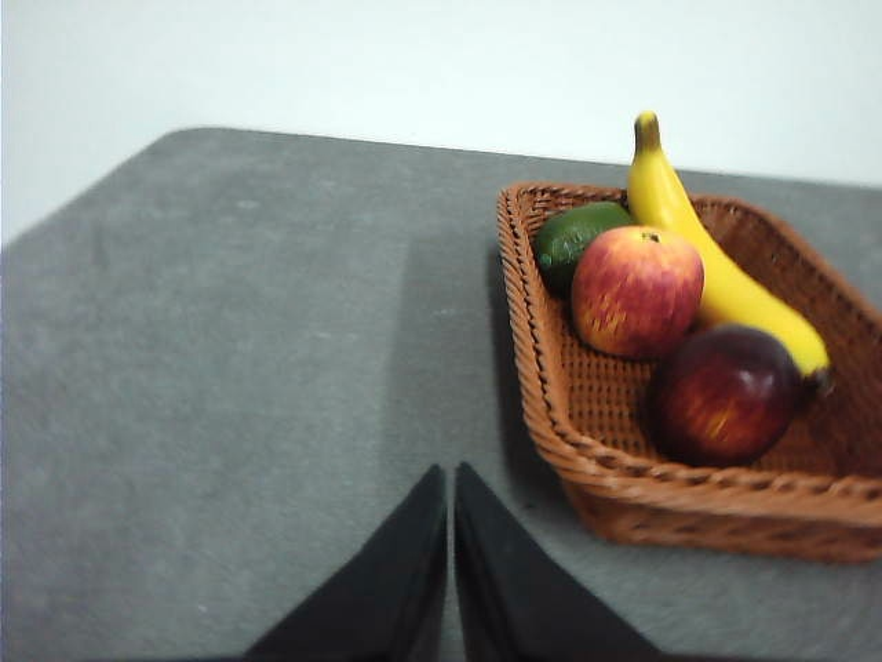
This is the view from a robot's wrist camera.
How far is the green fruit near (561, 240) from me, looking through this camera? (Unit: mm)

Close to 384 mm.

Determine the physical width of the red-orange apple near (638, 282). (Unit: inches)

About 2.6 in, judging by the image.

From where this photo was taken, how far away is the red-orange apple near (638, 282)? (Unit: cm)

That's 32.0 cm.

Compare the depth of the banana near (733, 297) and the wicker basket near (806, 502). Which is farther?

It would be the banana.

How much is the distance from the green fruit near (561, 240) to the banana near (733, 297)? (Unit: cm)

It's about 10.3 cm.

